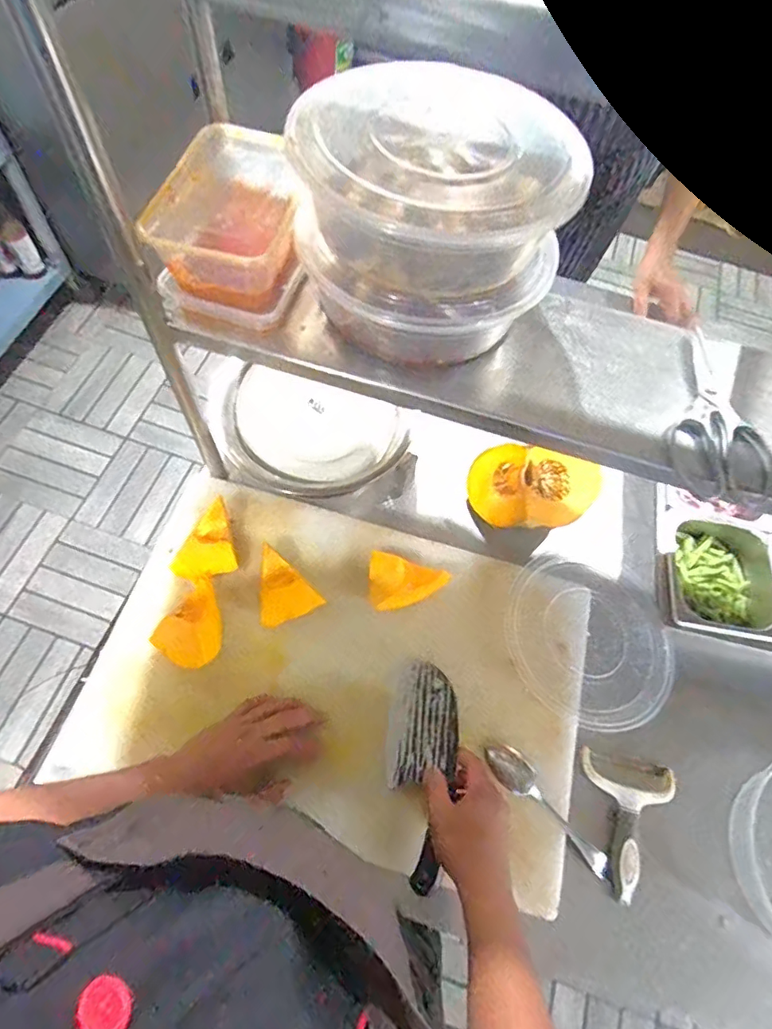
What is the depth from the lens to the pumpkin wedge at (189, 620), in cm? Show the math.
Opposite edges: (212, 582), (155, 648)
True size across the line of sight ≈ 10.8 cm
Apparent size = √((212 - 155)² + (648 - 582)²) = 87 px
Focal length ≈ 530 px
Distance = focal length × true size / apparent size = 530 × 10.8 / 87 = 65.8 cm
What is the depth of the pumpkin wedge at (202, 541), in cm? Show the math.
Opposite edges: (215, 497), (215, 577)
True size across the line of sight ≈ 10.6 cm
Apparent size = 577 - 497 = 80 px
Distance = focal length × true size / apparent size = 530 × 10.6 / 80 = 70.2 cm
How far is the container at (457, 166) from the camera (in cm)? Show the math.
Opposite edges: (290, 160), (593, 162)
True size across the line of sight ≈ 26.1 cm
Apparent size = √((593 - 290)² + (162 - 160)²) = 303 px
Distance = focal length × true size / apparent size = 530 × 26.1 / 303 = 45.7 cm
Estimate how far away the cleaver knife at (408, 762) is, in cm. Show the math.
Opposite edges: (421, 660), (421, 895)
True size across the line of sight ≈ 27.4 cm
Apparent size = 895 - 660 = 235 px
Distance = focal length × true size / apparent size = 530 × 27.4 / 235 = 61.8 cm
